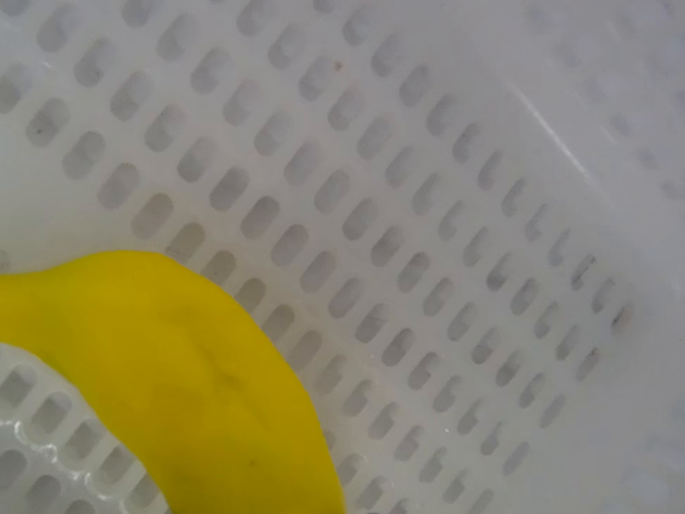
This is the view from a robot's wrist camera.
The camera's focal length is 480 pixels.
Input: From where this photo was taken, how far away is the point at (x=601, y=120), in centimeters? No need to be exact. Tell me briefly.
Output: The z-distance from the camera to the point at (x=601, y=120) is 14 centimeters.
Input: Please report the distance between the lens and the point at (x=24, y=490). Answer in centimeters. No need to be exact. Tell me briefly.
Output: The distance between the lens and the point at (x=24, y=490) is 10 centimeters.
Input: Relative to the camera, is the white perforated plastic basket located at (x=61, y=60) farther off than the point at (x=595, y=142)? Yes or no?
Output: No
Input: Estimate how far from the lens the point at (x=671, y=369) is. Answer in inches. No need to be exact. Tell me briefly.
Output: Seen from the camera, the point at (x=671, y=369) lies at a depth of 6 inches.
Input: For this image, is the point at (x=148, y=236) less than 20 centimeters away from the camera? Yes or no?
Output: Yes
